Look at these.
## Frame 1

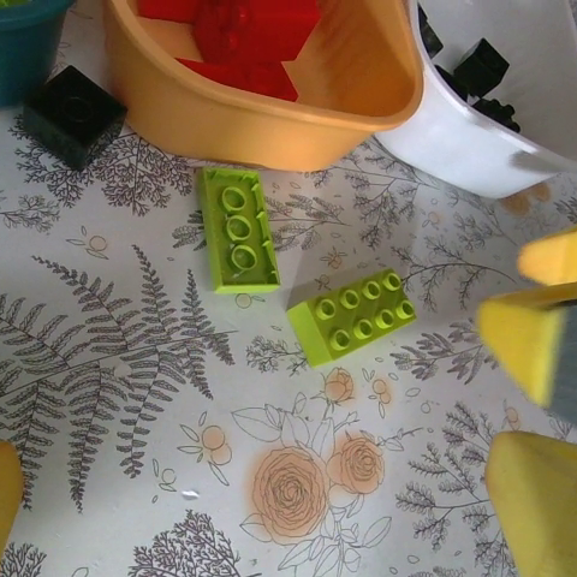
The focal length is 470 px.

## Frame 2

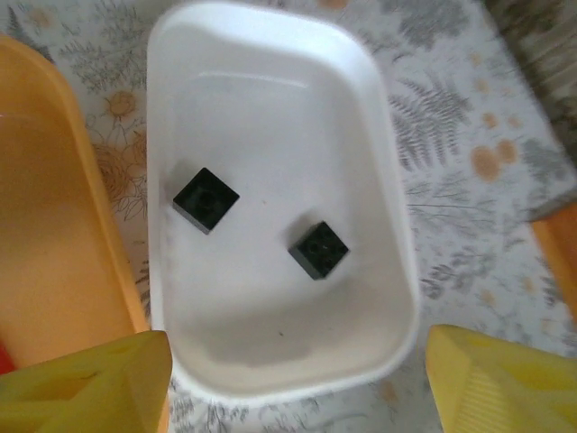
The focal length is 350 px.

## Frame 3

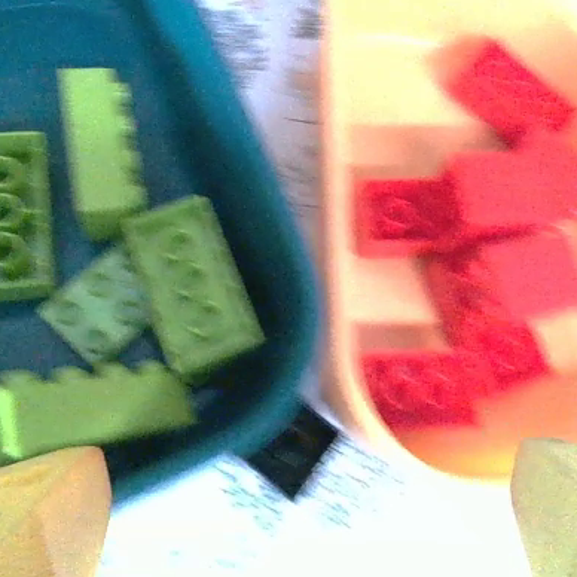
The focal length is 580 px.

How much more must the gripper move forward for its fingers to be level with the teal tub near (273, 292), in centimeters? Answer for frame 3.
12.0 centimetres
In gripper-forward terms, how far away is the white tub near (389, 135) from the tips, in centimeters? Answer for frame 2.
18.1 centimetres
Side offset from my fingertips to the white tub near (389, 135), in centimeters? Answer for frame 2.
6.8 centimetres to the right
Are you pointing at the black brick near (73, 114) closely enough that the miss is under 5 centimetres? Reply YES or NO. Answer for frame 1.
NO
